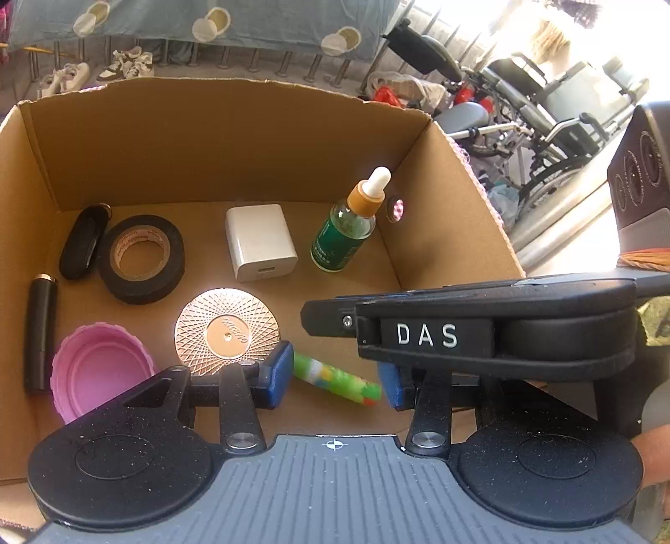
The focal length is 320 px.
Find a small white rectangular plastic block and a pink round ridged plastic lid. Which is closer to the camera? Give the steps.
Small white rectangular plastic block: at (256, 231), depth ≈ 22.4 cm
Pink round ridged plastic lid: at (101, 359), depth ≈ 14.6 cm
Depths: 14.6 < 22.4
Closer: pink round ridged plastic lid
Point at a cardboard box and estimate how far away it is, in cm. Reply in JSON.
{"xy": [178, 150], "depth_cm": 19.8}
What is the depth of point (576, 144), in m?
0.881
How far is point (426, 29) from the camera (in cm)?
112.9
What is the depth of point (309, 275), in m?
0.253
